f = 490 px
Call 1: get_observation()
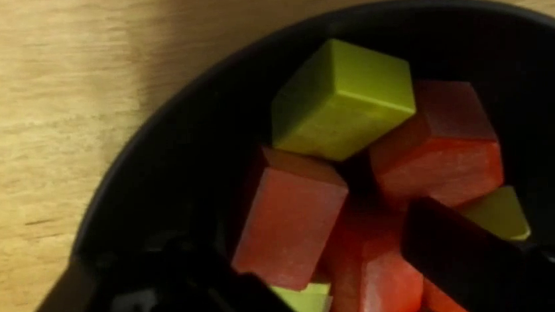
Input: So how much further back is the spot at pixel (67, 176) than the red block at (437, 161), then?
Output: 23 mm
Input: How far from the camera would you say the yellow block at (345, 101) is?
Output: 131 mm
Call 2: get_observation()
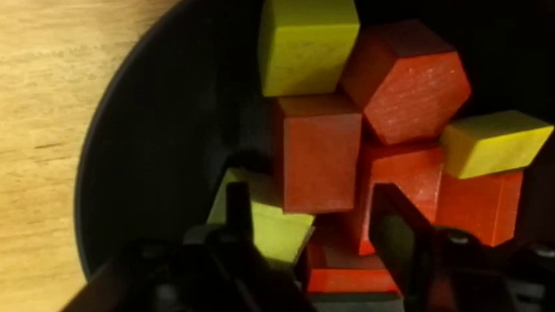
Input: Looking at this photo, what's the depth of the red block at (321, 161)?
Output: 172 mm
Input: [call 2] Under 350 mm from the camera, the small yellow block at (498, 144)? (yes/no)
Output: yes
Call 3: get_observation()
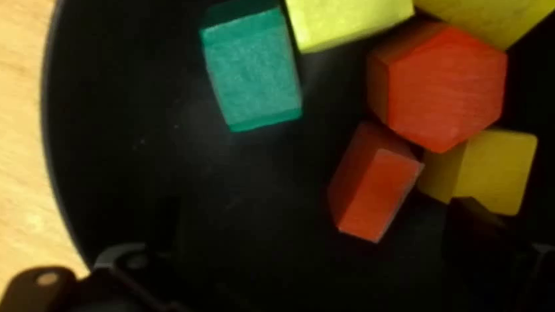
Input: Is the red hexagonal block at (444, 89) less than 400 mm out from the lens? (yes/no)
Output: yes
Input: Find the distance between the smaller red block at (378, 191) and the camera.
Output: 168 mm
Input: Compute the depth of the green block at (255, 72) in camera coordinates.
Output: 147 mm
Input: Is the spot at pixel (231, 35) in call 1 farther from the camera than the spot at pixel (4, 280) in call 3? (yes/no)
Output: no
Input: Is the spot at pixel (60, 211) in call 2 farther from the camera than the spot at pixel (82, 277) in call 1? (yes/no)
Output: yes
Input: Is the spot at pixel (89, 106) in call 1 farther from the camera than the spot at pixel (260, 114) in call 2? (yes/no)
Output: no
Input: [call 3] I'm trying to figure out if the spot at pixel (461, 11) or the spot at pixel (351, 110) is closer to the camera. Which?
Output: the spot at pixel (461, 11)
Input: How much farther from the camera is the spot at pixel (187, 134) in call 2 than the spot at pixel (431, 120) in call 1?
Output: 45 mm
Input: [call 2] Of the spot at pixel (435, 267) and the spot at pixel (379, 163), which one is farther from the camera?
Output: the spot at pixel (379, 163)
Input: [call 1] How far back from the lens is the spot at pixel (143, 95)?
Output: 167 mm
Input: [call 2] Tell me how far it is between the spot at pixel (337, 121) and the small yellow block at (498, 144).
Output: 56 mm
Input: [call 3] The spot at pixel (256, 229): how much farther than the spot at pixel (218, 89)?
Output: 44 mm
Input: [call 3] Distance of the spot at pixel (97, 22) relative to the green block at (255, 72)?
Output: 47 mm
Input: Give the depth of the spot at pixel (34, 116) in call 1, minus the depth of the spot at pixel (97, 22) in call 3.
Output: 40 mm
